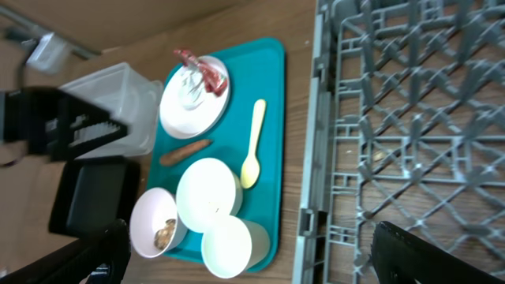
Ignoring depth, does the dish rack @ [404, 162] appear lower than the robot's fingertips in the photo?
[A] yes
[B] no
B

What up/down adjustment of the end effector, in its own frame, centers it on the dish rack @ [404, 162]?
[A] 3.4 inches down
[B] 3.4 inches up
A

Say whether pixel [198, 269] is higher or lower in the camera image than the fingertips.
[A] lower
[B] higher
A

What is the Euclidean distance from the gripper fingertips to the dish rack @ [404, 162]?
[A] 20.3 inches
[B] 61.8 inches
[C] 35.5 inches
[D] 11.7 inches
D

